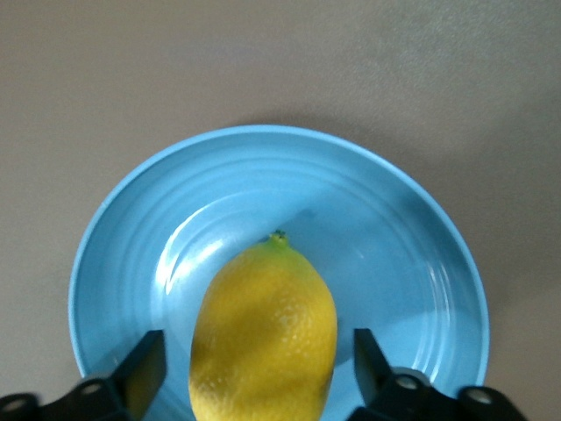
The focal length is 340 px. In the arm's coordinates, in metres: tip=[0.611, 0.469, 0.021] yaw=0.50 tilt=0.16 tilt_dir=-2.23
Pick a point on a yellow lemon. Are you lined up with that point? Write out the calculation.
Yellow lemon: at (263, 333)
Going straight down, the gripper lands at: (260, 335)
Gap right in the image ~ 0.008 m
Gap up in the image ~ 0.021 m
Image right, in the arm's axes = (cos(yaw), sin(yaw)) = (cos(0.50), sin(0.50)) = (0.878, 0.479)
Image up, in the arm's axes = (-sin(yaw), cos(yaw)) = (-0.479, 0.878)
Move = gap right * image right + gap up * image up = 0.008 * (0.878, 0.479) + 0.021 * (-0.479, 0.878) = (-0.003, 0.022) m
Goal = tip + move = (0.611, 0.469) + (-0.003, 0.022) = (0.608, 0.491) m
Distance to move = sqrt((-0.003)**2 + 0.022**2) = 0.022 m
Lined up (within 0.02 m)? 0.022 >= 0.02, so no
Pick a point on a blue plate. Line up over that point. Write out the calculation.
Blue plate: at (385, 228)
Going straight down, the gripper lands at: (260, 335)
Gap right in the image ~ 0.057 m
Gap up in the image ~ 0.053 m
Image right, in the arm's axes = (cos(yaw), sin(yaw)) = (cos(0.50), sin(0.50)) = (0.878, 0.479)
Image up, in the arm's axes = (-sin(yaw), cos(yaw)) = (-0.479, 0.878)
Move = gap right * image right + gap up * image up = 0.057 * (0.878, 0.479) + 0.053 * (-0.479, 0.878) = (0.025, 0.074) m
Goal = tip + move = (0.611, 0.469) + (0.025, 0.074) = (0.636, 0.543) m
Distance to move = sqrt(0.025**2 + 0.074**2) = 0.078 m
Lined up before the move (within 0.02 m)? 0.078 >= 0.02, so no
